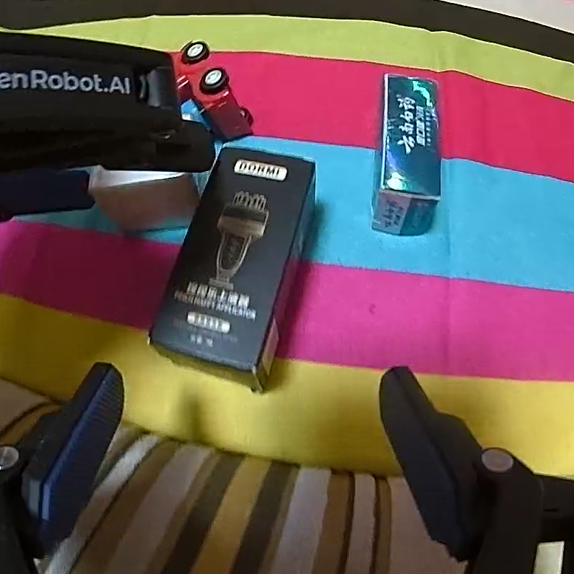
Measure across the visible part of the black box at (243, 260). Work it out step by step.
Real size ~ 4.0 cm
Edges: (184, 239), (292, 279)
Apparent size = sqrt((292 - 184)**2 + (279 - 239)**2) = 115 px
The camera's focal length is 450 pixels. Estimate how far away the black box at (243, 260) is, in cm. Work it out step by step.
Distance = focal length * real size / apparent size = 450 * 4.0 / 115 = 15.7 cm
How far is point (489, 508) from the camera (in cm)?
6.0
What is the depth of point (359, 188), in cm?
20.2
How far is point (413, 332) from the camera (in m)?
0.171
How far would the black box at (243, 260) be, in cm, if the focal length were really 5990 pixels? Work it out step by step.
Distance = focal length * real size / apparent size = 5990 * 4.0 / 115 = 208.3 cm
